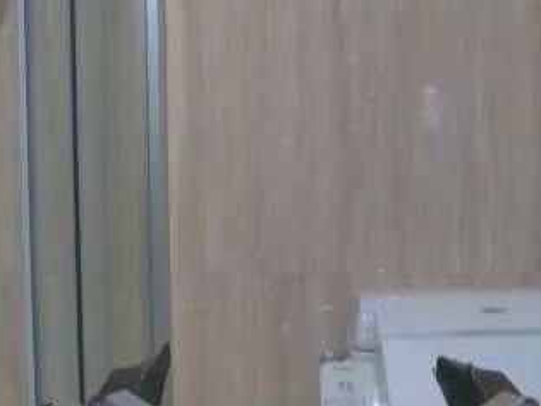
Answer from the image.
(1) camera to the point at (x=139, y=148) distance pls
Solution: 101.0 centimetres
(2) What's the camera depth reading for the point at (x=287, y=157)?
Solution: 104.7 centimetres
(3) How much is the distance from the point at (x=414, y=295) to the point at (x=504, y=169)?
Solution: 28.9 centimetres
